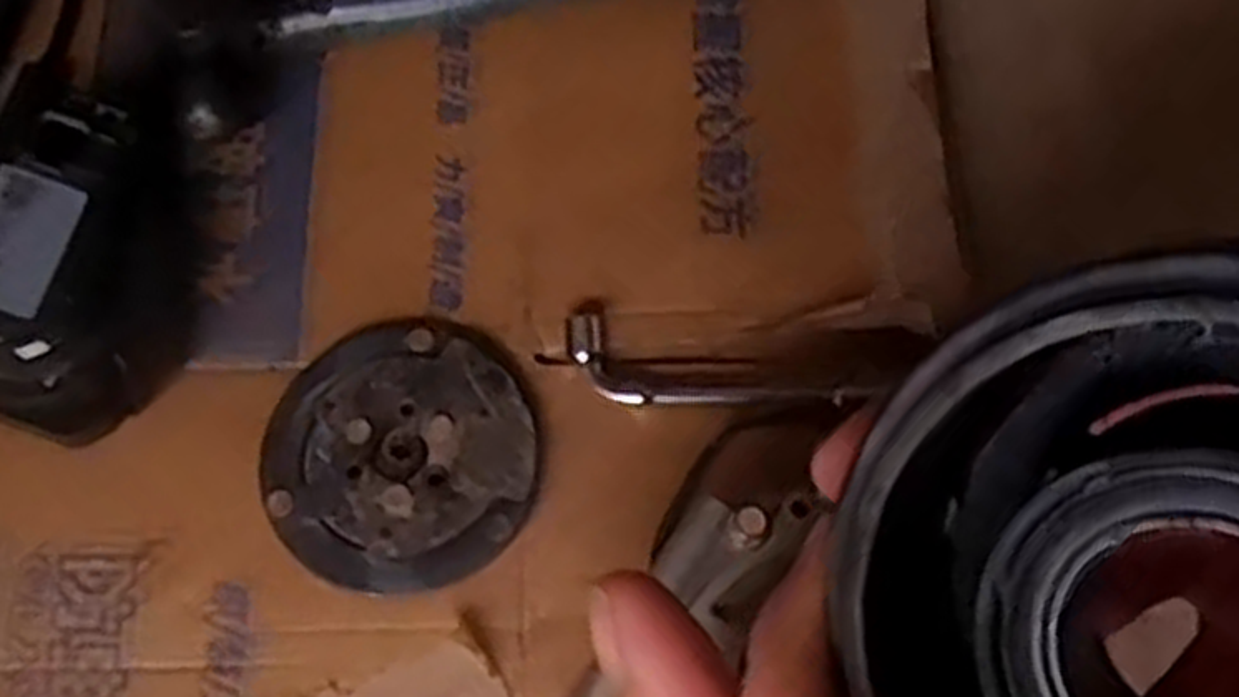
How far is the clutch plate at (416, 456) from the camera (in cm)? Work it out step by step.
Endpoints: (260, 456), (538, 456)
True size ~ 10.4 cm
Size in pixels = 538 - 260 = 278 px
Focal length ~ 1290 px
Depth = focal length * true size / size in pixels = 1290 * 10.4 / 278 = 48.3 cm
